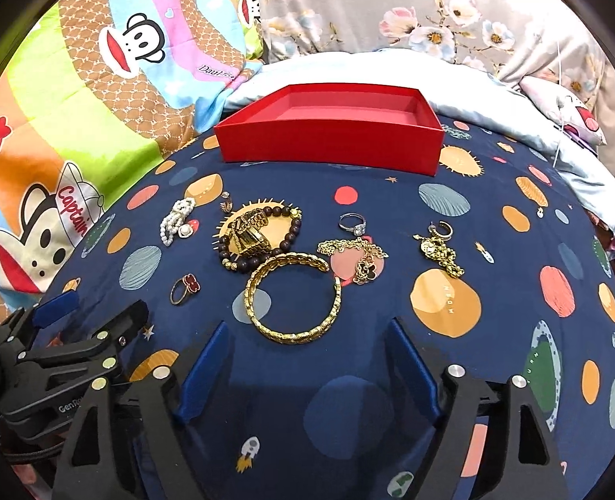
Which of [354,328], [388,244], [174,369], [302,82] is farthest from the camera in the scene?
[302,82]

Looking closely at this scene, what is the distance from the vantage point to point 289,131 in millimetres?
221

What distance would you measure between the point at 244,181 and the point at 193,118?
290 mm

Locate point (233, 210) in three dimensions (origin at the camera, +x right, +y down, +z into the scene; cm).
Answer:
(-6.6, -3.5, 20.8)

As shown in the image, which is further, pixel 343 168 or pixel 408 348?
pixel 343 168

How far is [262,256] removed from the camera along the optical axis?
0.523 ft

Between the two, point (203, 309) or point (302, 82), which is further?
point (302, 82)

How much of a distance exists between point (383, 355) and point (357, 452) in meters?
0.053

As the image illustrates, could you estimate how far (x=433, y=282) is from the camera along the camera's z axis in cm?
13.8

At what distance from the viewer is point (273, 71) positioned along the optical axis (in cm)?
66.3

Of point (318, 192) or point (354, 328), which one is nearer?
point (354, 328)

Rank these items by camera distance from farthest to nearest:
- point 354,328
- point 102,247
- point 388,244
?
point 102,247
point 388,244
point 354,328

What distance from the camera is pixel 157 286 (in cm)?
15.9

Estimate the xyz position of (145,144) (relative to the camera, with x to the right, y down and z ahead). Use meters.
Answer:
(-0.271, -0.180, 0.311)

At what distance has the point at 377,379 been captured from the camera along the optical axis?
10.5 cm

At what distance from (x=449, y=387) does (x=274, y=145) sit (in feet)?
0.821

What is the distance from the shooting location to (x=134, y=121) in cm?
31.1

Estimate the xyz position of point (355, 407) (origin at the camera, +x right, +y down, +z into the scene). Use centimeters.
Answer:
(2.3, 7.5, 9.7)

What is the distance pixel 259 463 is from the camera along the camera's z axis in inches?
3.16

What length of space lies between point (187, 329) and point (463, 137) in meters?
0.412

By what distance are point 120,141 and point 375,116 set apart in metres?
0.423

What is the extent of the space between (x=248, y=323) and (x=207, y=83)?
577mm

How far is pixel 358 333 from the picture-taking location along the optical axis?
124 mm
